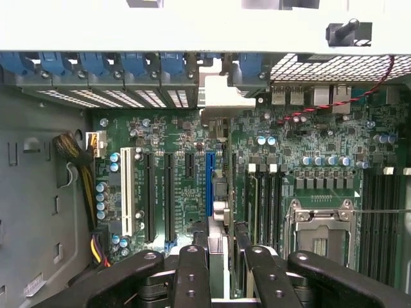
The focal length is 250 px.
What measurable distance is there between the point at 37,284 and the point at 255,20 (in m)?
0.208

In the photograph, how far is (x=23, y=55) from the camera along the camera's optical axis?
0.126m

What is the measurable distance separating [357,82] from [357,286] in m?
0.189

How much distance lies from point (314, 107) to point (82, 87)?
0.190 m

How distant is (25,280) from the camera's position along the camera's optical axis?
15.8 centimetres

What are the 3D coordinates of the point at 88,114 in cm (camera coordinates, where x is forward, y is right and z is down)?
(24.2, -11.2, -4.1)

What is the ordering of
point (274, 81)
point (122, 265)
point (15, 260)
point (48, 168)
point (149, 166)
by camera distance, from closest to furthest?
point (122, 265)
point (15, 260)
point (48, 168)
point (274, 81)
point (149, 166)

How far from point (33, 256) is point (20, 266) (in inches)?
0.53

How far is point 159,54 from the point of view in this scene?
133 millimetres

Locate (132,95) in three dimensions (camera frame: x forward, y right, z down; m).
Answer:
(0.170, -0.049, -0.042)

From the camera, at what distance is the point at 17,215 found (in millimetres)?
152

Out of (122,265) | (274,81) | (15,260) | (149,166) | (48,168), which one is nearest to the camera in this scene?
(122,265)

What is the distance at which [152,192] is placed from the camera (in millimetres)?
251

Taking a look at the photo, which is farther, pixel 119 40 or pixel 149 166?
pixel 149 166

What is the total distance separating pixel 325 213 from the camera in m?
0.256

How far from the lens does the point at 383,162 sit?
25.6 cm

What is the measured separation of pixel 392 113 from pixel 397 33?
0.625 ft

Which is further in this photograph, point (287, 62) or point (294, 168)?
point (294, 168)

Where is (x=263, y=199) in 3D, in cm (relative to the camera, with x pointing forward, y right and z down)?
(25.6, 5.9, 4.3)

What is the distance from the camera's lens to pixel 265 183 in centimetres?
25.4

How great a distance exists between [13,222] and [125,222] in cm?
10.2

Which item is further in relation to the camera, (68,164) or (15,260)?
(68,164)

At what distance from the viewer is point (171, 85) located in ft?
0.464
